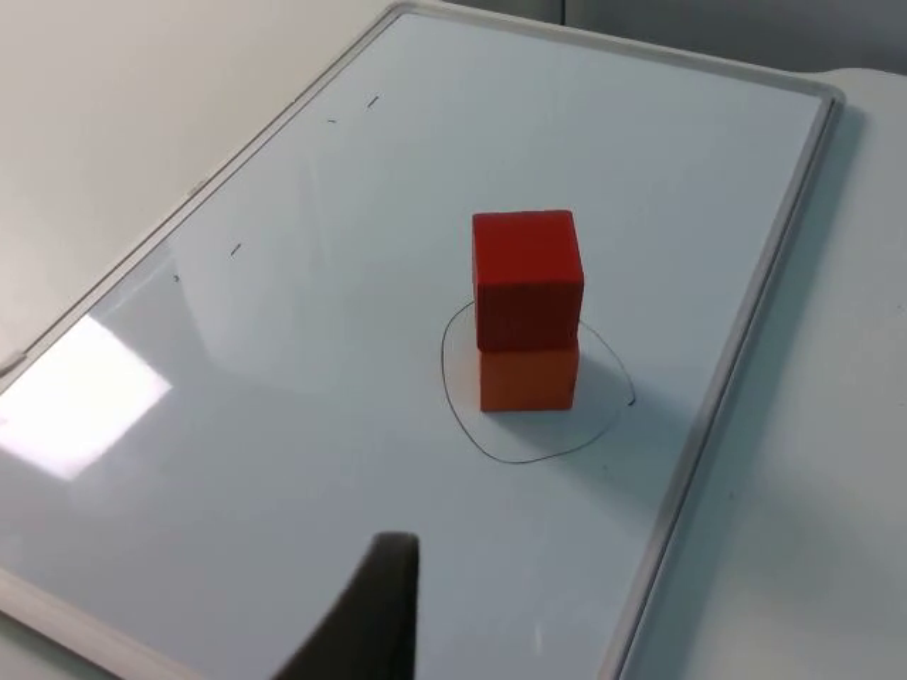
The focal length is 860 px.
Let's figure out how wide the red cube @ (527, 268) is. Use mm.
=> 50 millimetres
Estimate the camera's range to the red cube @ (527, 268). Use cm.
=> 40.2 centimetres
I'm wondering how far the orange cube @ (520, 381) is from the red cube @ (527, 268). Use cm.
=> 7.2 centimetres
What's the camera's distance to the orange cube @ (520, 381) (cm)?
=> 45.0 centimetres
